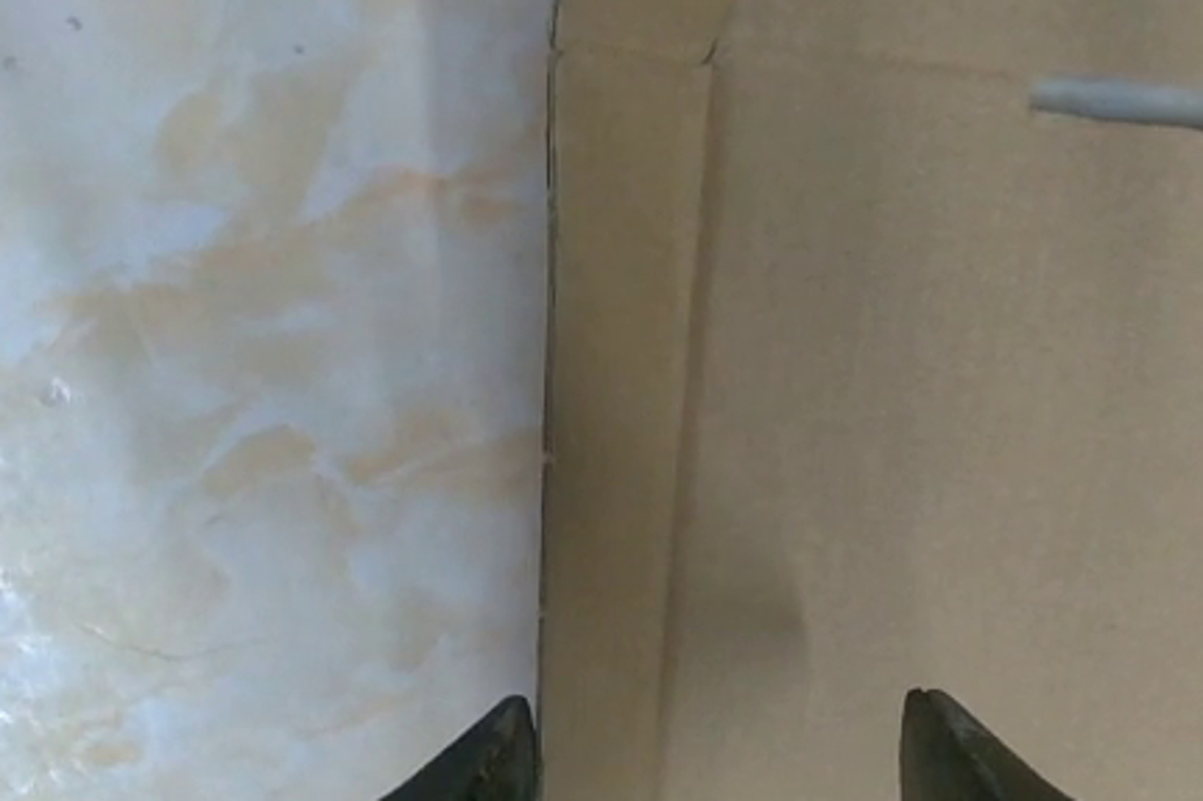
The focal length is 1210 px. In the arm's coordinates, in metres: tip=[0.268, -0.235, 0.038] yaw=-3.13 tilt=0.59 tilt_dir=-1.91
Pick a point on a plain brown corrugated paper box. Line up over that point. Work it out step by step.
Plain brown corrugated paper box: at (1170, 436)
Spot straight below the gripper: (689, 651)
Gap right in the picture ≈ 0.070 m
Gap up in the picture ≈ 0.028 m
Picture right, in the arm's axes = (cos(yaw), sin(yaw)) = (cos(-3.13), sin(-3.13)) = (-1.000, -0.012)
Picture up, in the arm's axes = (-sin(yaw), cos(yaw)) = (0.012, -1.000)
Move = gap right * picture right + gap up * picture up = 0.070 * (-1.000, -0.012) + 0.028 * (0.012, -1.000) = (-0.070, -0.029) m
Target = tip + move = (0.268, -0.235) + (-0.070, -0.029) = (0.198, -0.264) m
Length of the move = sqrt((-0.070)^2 + (-0.029)^2) = 0.076 m
Lined up before the move (within 0.02 m)? 0.076 >= 0.02, so no
